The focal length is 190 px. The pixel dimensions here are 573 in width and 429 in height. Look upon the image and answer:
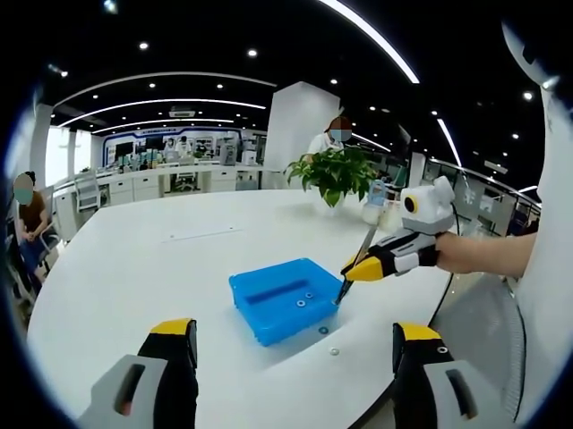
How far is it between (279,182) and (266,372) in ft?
10.501

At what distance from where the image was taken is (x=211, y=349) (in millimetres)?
206

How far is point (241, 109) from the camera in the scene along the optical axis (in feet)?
14.786

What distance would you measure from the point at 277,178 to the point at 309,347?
10.690 ft

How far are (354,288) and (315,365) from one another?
0.690 ft

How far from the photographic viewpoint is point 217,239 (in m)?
0.511

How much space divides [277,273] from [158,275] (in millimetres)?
264

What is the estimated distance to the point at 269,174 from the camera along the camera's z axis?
3487 mm

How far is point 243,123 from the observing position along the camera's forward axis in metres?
4.974

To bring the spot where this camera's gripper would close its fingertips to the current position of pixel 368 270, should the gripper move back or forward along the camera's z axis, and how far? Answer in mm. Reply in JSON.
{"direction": "forward", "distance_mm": 104}

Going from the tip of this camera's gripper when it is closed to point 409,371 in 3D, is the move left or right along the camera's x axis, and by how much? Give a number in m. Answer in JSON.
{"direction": "right", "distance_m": 0.044}

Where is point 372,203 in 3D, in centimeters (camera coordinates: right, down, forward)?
(33.6, -12.5, 80.2)

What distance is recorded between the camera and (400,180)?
5.702 ft

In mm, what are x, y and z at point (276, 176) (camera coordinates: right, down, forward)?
(-385, -983, 3288)

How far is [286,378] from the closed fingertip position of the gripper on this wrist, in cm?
14.9

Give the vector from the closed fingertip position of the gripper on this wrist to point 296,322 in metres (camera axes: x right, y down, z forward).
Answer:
(-0.005, 0.068, 0.125)

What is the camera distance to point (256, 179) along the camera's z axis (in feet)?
13.191

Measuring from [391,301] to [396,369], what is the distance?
1.084ft

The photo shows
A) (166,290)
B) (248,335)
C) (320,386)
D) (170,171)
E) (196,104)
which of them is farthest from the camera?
(196,104)

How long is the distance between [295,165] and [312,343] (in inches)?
28.99

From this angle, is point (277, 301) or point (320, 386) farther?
point (277, 301)

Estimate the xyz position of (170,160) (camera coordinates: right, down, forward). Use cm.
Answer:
(-346.1, -192.8, 402.8)

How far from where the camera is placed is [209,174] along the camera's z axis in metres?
2.492

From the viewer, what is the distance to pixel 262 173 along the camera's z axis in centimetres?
372.4

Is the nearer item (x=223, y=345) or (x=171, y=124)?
(x=223, y=345)

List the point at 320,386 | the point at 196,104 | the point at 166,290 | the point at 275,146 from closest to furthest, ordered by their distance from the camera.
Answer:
the point at 320,386 < the point at 166,290 < the point at 275,146 < the point at 196,104

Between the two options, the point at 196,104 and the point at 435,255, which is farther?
the point at 196,104
